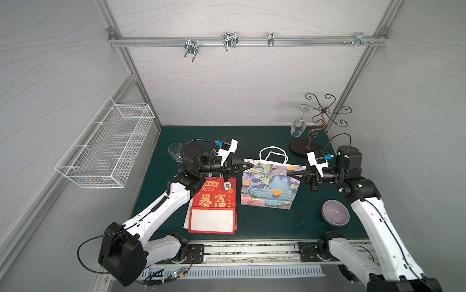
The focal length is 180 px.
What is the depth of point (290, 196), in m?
0.690
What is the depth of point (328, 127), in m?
1.256
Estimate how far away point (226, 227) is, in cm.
79.7
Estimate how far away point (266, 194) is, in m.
0.694
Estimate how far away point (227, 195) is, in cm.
88.4
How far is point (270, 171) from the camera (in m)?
0.622
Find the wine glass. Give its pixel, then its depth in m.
(298, 127), 0.966 m
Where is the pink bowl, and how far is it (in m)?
(334, 212), 0.846 m
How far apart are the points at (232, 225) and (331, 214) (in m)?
0.467
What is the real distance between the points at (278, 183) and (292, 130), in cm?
39.0
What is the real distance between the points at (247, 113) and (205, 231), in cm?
72.5
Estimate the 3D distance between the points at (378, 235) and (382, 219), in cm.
4.3
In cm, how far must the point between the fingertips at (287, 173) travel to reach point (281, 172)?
2.2
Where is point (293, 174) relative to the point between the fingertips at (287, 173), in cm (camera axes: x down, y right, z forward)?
0.1, 1.9, -1.2
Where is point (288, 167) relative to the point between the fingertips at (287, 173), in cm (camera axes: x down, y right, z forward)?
-2.6, -0.5, -3.0
